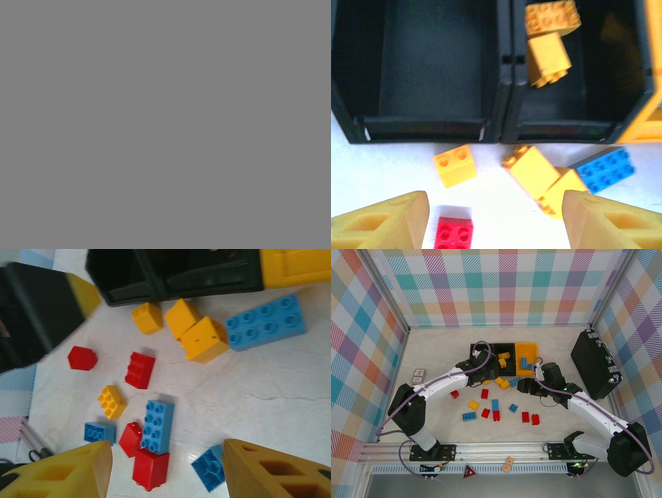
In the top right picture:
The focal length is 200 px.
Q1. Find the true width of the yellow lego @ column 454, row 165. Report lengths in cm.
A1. 3.2

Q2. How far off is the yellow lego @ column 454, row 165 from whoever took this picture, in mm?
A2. 173

